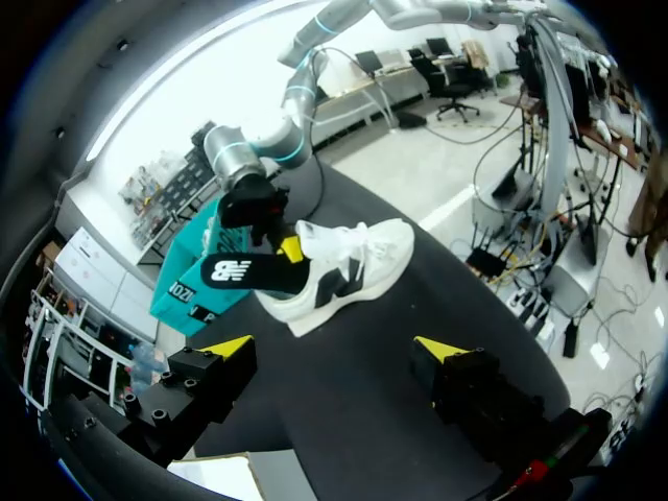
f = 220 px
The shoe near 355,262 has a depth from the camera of 0.34 meters.
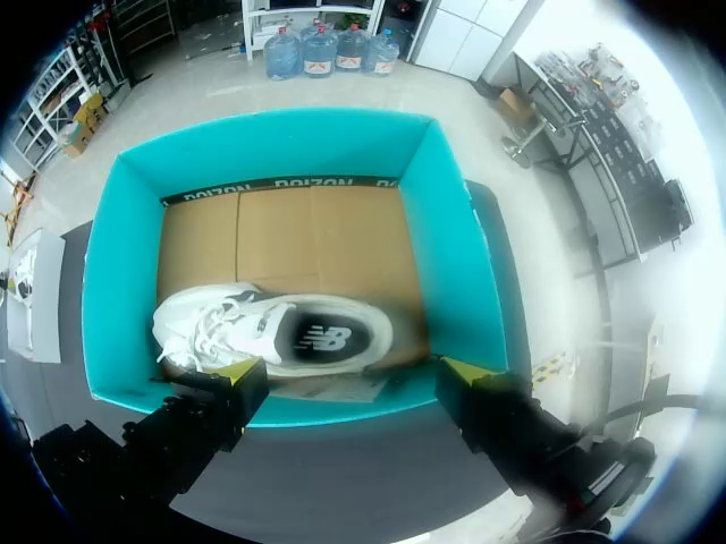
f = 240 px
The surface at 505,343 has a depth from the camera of 0.17 meters.
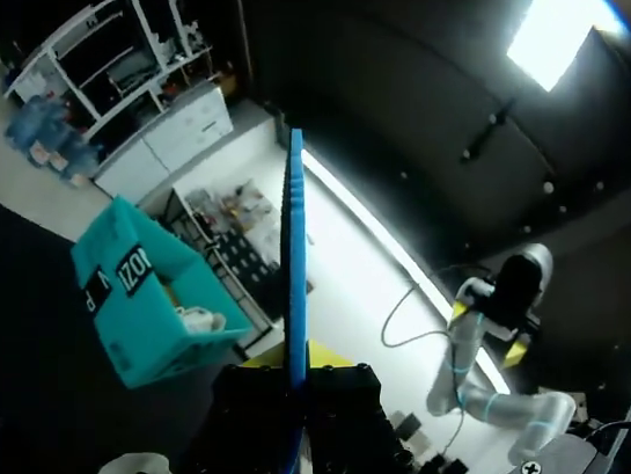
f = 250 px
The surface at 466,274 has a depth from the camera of 2.86 meters.
